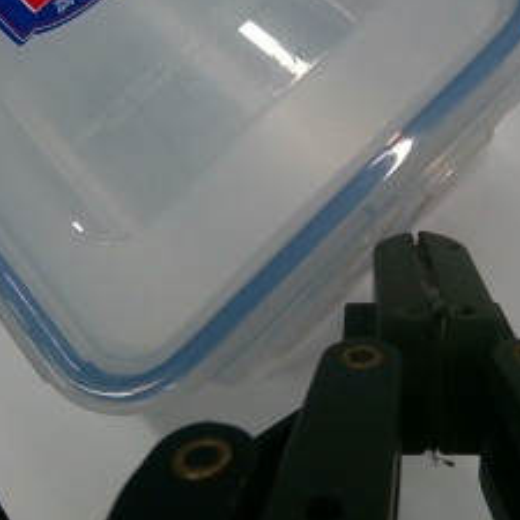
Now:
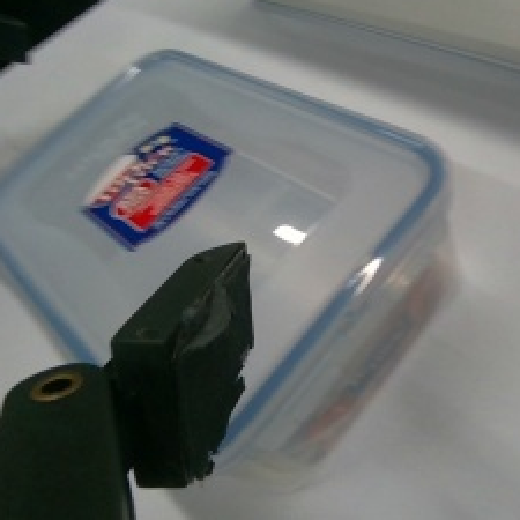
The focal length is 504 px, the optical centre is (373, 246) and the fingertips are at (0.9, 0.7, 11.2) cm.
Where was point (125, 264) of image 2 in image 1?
[11, 65]
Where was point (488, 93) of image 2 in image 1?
out of view
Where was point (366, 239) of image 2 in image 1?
[402, 94]
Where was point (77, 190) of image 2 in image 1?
out of view
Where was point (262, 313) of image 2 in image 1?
[237, 179]
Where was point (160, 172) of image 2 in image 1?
out of view
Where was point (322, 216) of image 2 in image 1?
[335, 42]
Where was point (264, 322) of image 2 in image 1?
[238, 195]
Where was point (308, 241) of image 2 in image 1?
[312, 79]
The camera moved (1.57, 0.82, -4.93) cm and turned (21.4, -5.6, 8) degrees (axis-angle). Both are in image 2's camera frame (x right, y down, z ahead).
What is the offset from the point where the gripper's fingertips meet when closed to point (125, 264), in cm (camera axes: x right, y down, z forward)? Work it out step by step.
In image 1: (11, 65)
Lens distortion: small
Corrected for the turn = (11, 65) rotated by (-21.4, 5.6, -8) degrees = (87, 308)
Disparity in y = 308 - 264 = 44 px
Pixels from centre = 308 - 246 = 62 px
Depth = (focal length * move down - pixels from centre * move ahead) / disparity = (504 * 0.82 - 62 * (-4.93)) / 44 = (413.28 - (-305.66)) / 44 = 718.94 / 44 = 16.3 cm
Right of the camera = (x - centre x) * depth / focal length = (125 - 373) * 16.3 / 504 = -8.0 cm
Down from the camera = (y - centre y) * depth / focal length = (264 - 246) * 16.3 / 504 = 0.6 cm
From the fingertips = (right, down, depth) - fingertips = (-8.0, 0.6, 16.3) - (0.9, 0.7, 11.2) = (-8.9, -0.1, 5.1) cm
Is that point where the fingertips would close? no
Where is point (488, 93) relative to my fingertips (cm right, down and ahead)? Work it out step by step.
In image 1: out of view, so can't triangulate
Estimated depth: about 27.3 cm
Right of the camera = (x - centre x) * depth / focal length = (488 - 373) * 27.3 / 504 = 6.2 cm
Down from the camera = (y - centre y) * depth / focal length = (93 - 246) * 27.3 / 504 = -8.3 cm
From the fingertips = (right, down, depth) - fingertips = (6.2, -8.3, 27.3) - (0.9, 0.7, 11.2) = (5.3, -9.0, 16.1) cm
Is that point where the fingertips would close? no
